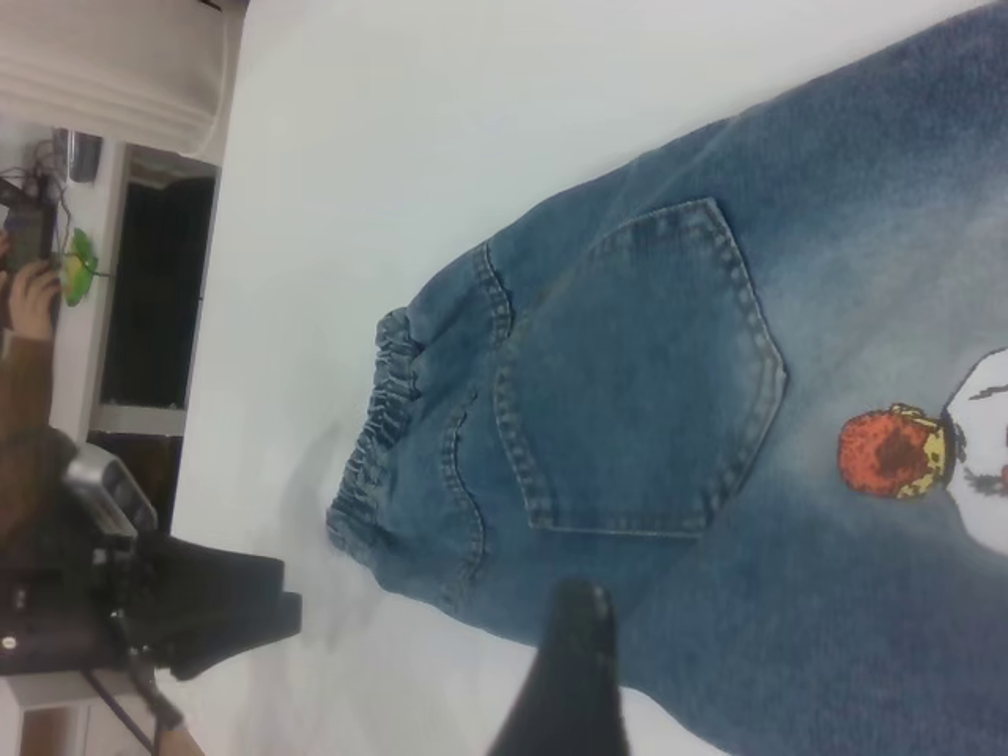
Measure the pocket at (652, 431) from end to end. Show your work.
Real size ~ 12.2 cm
Opposite edges: (590, 251), (688, 535)
Size in pixels = sqrt((688 - 590)**2 + (535 - 251)**2) = 300 px
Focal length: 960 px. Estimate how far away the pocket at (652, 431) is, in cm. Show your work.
Depth = focal length * real size / size in pixels = 960 * 12.2 / 300 = 39.0 cm
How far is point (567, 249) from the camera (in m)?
0.415
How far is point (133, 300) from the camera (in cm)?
171.6
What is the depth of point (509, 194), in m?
0.494
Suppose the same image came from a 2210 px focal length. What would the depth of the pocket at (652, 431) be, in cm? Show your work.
Depth = focal length * real size / size in pixels = 2210 * 12.2 / 300 = 89.9 cm
